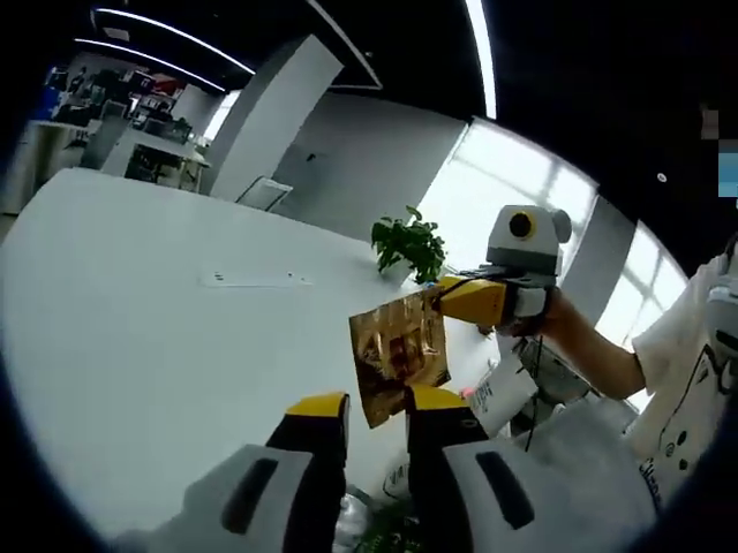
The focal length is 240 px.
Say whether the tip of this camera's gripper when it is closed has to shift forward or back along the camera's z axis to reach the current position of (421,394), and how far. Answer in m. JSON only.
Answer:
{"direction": "back", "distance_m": 0.032}

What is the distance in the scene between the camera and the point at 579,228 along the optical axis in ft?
6.135

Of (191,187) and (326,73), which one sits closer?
(326,73)

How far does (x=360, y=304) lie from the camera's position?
63.3cm

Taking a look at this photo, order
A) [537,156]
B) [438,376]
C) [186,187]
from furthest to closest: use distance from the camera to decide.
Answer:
[186,187]
[537,156]
[438,376]

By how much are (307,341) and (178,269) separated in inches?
10.11

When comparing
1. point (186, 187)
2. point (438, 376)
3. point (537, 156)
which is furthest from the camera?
point (186, 187)

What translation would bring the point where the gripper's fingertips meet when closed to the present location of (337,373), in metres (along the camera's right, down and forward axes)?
(-0.051, 0.092, 0.205)

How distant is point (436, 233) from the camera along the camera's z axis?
98.47 inches

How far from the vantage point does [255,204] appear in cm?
111.7

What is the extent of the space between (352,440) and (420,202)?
2.545 m

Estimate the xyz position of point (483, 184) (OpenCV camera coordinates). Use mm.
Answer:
(1174, -969, 2297)

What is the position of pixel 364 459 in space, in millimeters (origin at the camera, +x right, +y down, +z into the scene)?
(-10, 198, 207)

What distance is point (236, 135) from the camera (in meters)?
1.927

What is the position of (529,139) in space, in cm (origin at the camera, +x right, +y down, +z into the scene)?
(175.1, -152.3, 200.8)

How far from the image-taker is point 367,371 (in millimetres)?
111

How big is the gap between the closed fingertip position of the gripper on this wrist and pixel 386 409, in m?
0.024

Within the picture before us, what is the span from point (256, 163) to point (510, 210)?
287.8 cm

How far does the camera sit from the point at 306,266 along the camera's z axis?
2.217ft

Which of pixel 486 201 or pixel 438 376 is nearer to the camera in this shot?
pixel 438 376

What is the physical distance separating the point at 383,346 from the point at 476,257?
2.475 m

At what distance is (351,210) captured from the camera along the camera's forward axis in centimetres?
278.6

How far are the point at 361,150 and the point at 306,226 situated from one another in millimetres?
1993

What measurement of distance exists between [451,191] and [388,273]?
1799 millimetres

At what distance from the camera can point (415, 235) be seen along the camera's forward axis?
40.43 inches

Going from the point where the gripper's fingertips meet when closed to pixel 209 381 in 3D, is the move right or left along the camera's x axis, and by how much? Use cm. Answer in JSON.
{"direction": "left", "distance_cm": 16.7}

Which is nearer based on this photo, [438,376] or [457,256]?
[438,376]
